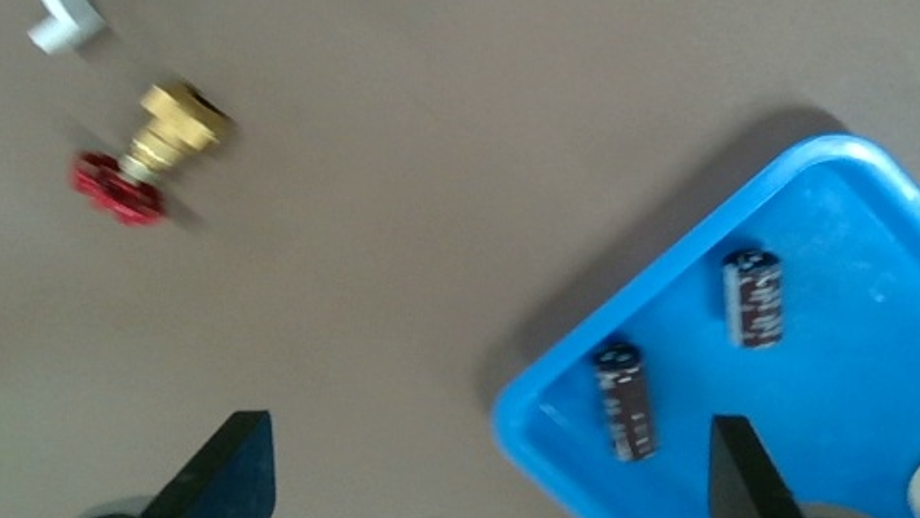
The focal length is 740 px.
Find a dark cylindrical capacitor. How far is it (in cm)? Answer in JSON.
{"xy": [750, 272], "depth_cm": 38.0}
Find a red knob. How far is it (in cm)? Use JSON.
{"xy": [134, 203], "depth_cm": 38.9}
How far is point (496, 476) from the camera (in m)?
0.466
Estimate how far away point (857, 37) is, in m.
0.372
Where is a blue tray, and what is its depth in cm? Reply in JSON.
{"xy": [911, 356], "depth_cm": 41.9}
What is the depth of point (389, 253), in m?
0.425
